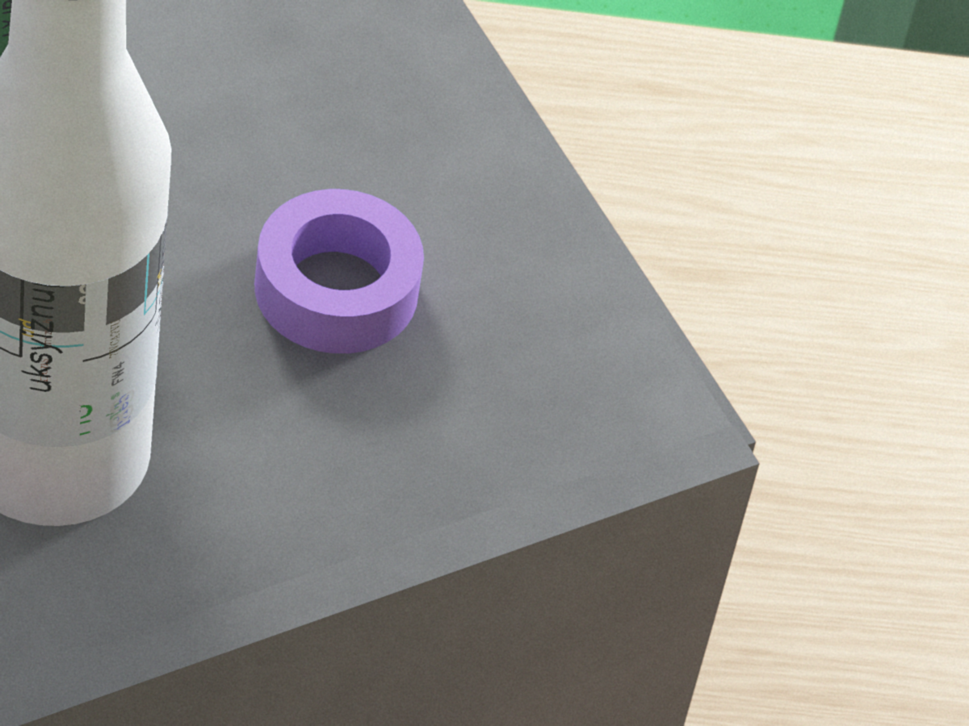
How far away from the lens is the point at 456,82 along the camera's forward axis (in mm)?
1240

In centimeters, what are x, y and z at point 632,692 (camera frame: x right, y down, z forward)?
(5.0, 11.2, 123.3)

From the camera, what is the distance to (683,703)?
1.258 m

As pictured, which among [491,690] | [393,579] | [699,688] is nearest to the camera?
[393,579]

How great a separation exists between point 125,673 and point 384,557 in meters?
0.090

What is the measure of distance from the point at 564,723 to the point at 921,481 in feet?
1.038

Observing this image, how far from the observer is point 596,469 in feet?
3.752

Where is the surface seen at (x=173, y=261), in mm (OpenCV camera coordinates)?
(-101, -33, 1176)

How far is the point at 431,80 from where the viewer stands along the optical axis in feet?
4.065

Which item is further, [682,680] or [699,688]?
[699,688]

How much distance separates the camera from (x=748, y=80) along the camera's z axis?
63.95 inches

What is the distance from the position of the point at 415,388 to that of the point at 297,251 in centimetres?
6.2

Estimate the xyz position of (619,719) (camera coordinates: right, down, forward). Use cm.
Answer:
(4.6, 12.2, 124.4)

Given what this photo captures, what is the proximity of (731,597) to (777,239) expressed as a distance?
19.1cm

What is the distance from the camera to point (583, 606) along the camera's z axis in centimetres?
116.9

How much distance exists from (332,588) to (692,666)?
0.183 meters

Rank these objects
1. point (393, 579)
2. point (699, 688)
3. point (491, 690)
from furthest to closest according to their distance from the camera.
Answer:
point (699, 688), point (491, 690), point (393, 579)

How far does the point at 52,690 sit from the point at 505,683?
0.177 metres

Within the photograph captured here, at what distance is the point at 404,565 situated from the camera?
1.112 metres

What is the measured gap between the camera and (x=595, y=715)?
1233 mm

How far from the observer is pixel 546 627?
45.99 inches

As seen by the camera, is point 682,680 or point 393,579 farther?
point 682,680
